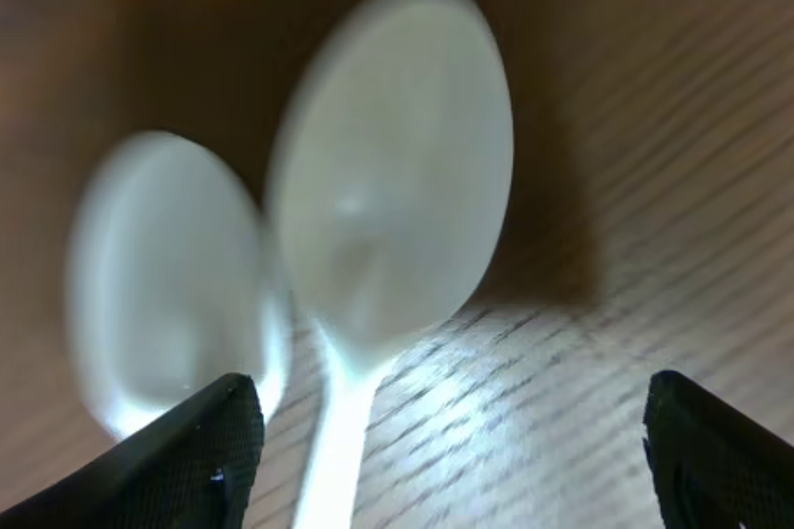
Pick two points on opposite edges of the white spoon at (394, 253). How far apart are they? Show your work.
Actual span ≈ 4.2 cm
Edges: (281, 253), (490, 253)
Span in pixels = 490 − 281 = 209 px
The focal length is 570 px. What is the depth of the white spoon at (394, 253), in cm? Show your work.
Depth = focal length × actual span ÷ span in pixels = 570 × 4.2 ÷ 209 = 11.5 cm
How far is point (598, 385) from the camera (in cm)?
12.1
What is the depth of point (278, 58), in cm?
10.6
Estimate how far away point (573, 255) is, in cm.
11.5
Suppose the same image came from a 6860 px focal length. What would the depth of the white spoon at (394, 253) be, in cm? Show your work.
Depth = focal length × actual span ÷ span in pixels = 6860 × 4.2 ÷ 209 = 137.9 cm
